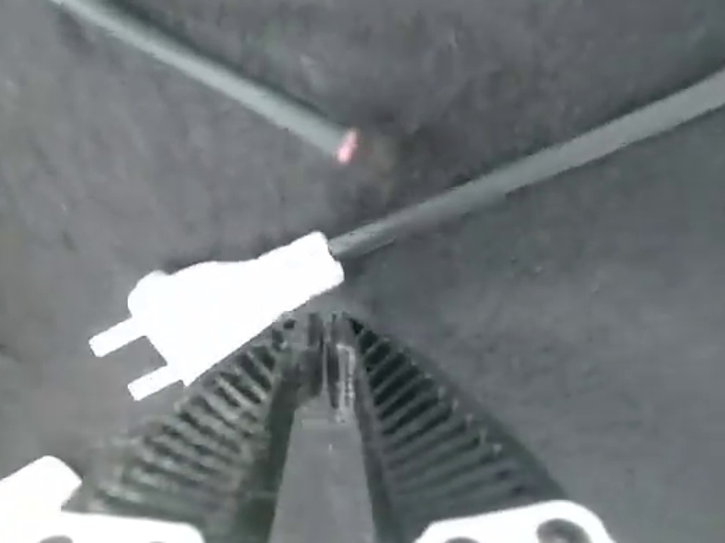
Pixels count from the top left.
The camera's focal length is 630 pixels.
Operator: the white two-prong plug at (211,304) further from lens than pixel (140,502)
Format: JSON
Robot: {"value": true}
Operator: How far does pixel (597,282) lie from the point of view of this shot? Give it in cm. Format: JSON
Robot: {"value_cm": 12.1}
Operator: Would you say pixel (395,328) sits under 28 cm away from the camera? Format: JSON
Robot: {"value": true}
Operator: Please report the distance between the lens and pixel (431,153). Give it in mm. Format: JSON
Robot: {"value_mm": 114}
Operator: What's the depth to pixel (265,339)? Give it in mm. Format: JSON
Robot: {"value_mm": 115}
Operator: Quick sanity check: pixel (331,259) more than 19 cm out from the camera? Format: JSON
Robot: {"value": false}
